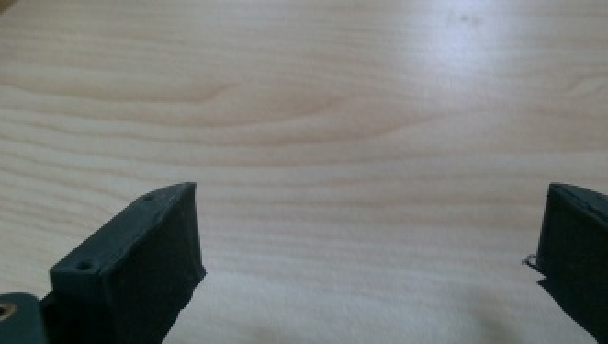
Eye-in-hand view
Checking: how far is point (146,151) from my camera right now (cm)?
Approx. 16.9 cm.

Checking: how far is point (406,100) from my camera right now (cm)?
Approx. 16.5 cm.

Checking: how far is point (423,148) from my camera right now (cm)?
Approx. 15.0 cm.

Checking: how far is point (98,24) from my camera right now (cm)?
Approx. 23.2 cm.

Checking: how far is point (278,113) from my camera right now (cm)?
Approx. 17.2 cm.

Checking: how far is point (28,72) from my camera right now (cm)?
Approx. 21.3 cm.

What is the depth value of point (381,217) (cm)?
Approx. 13.5 cm.

Estimate the true distance between point (146,151) and point (28,72). Answer in cm.
Approx. 9.7 cm.

